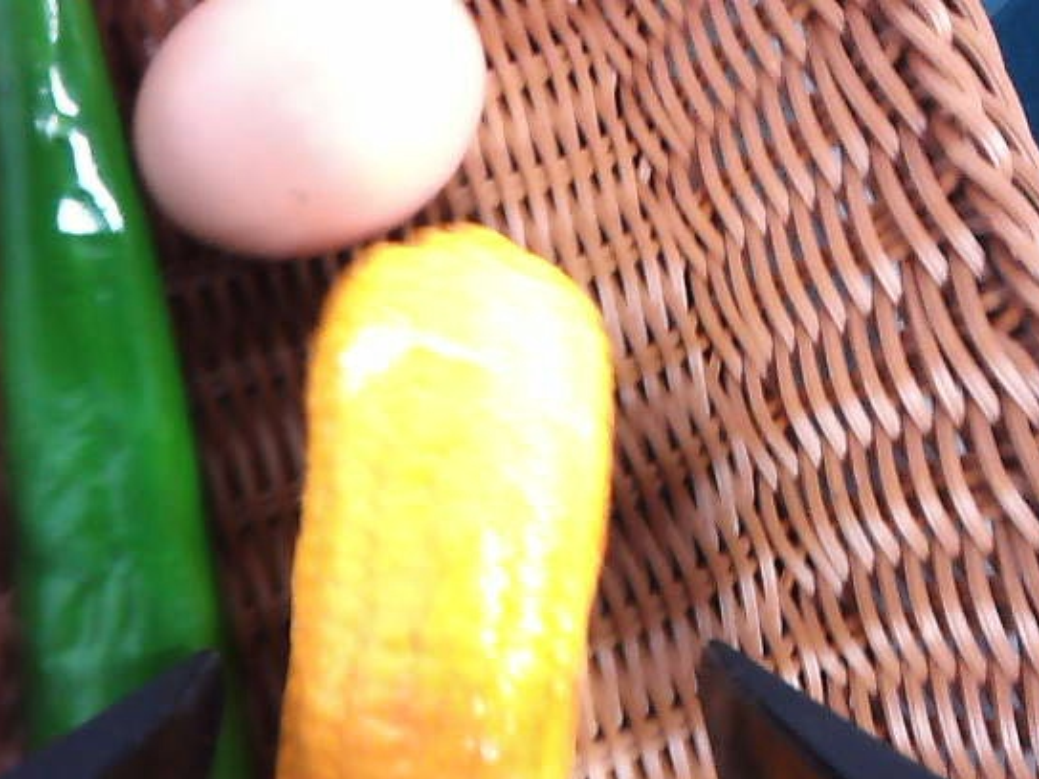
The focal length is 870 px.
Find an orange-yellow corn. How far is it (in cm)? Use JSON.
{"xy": [450, 577], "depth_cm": 12.2}
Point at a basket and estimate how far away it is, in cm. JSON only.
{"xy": [833, 383], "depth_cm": 15.9}
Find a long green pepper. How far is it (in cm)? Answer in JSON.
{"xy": [96, 423], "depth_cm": 13.4}
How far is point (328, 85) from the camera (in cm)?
14.0
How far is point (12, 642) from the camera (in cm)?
13.6
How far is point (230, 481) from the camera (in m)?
0.16
